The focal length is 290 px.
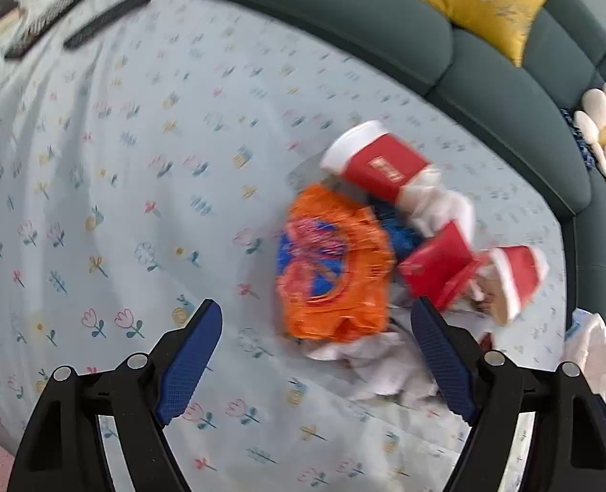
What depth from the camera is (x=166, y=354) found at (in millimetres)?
81

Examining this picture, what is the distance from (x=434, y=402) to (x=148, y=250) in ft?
0.89

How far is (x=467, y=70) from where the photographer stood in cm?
58.2

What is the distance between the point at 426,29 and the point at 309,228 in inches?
29.20

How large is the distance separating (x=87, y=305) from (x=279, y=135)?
0.728ft

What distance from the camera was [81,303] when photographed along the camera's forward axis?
0.17 meters

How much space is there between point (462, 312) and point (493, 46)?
1.01 metres

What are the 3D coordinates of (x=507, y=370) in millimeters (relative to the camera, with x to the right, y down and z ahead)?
(59, 38, 65)

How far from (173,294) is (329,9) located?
72.4 centimetres

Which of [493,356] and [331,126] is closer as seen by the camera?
[493,356]

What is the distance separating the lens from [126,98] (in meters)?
0.23

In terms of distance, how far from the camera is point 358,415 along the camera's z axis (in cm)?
20.0

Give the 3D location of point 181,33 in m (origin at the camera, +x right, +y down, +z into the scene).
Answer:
(-0.156, -0.260, 0.271)

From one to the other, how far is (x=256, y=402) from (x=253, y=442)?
0.106 ft

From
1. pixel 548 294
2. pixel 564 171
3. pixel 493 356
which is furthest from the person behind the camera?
pixel 564 171

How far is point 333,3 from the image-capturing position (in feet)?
1.76

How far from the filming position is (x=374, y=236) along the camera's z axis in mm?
223

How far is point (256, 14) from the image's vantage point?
316mm

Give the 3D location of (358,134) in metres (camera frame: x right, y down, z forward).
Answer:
(0.048, -0.096, 0.237)

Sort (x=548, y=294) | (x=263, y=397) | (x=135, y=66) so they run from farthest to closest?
(x=548, y=294)
(x=135, y=66)
(x=263, y=397)

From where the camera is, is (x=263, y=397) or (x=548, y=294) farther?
(x=548, y=294)

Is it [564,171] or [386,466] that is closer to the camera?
[386,466]

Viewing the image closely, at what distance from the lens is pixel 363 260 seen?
0.730 ft
